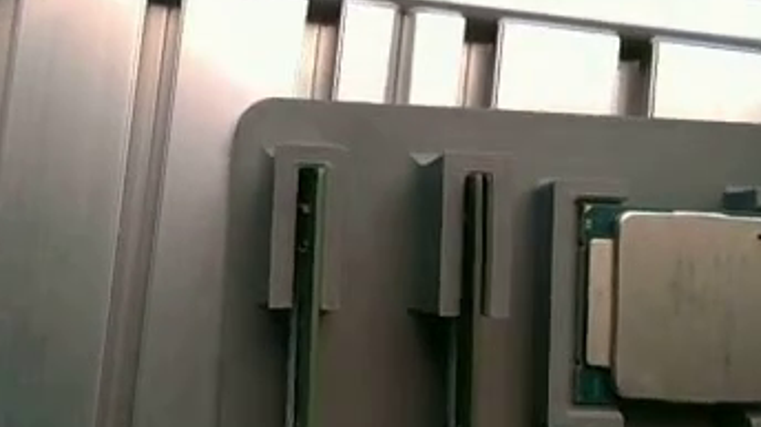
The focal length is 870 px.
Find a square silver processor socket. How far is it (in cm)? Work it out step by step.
Location: (695, 273)
Edge pixels: (696, 213), (696, 401)
Size in the image = 401 - 213 = 188 px
Real size: about 4.2 cm
Distance from the camera = focal length * real size / size in the image = 870 * 4.2 / 188 = 19.4 cm
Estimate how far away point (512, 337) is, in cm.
20.6
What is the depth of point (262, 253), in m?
0.21
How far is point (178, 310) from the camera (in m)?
0.21
